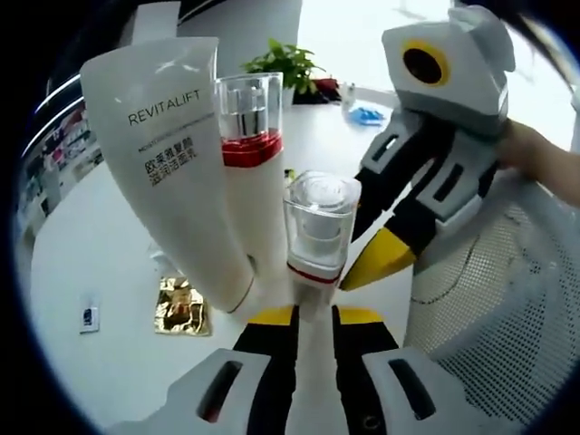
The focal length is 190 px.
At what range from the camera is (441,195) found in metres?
0.082

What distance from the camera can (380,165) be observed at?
11.3 cm

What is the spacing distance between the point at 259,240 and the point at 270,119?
0.252ft

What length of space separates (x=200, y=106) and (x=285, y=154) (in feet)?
1.111

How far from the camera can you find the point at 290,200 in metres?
0.070

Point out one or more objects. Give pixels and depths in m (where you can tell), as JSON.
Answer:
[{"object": "round white table", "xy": [91, 236]}, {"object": "small white bottle", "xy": [317, 226], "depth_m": 0.069}, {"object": "tall pump bottle", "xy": [254, 180], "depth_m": 0.096}, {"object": "white Revitalift tube", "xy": [172, 153], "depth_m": 0.051}, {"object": "gold sachet", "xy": [181, 304], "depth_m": 0.141}, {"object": "small card", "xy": [88, 317]}]

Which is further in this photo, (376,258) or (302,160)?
(302,160)

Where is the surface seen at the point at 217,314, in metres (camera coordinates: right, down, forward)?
(-0.081, 0.080, 0.141)

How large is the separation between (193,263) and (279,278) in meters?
0.108

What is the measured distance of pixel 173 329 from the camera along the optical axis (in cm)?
12.1

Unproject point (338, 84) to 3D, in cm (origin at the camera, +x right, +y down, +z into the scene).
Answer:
(22.4, -105.2, 117.1)

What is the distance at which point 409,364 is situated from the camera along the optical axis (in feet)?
0.148

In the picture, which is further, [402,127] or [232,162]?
[402,127]

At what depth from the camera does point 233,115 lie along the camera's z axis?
0.251ft

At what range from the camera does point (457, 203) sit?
75 mm

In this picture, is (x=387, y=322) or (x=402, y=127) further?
(x=387, y=322)

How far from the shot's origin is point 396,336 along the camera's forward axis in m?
0.135

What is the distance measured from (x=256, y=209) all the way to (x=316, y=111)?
828 millimetres
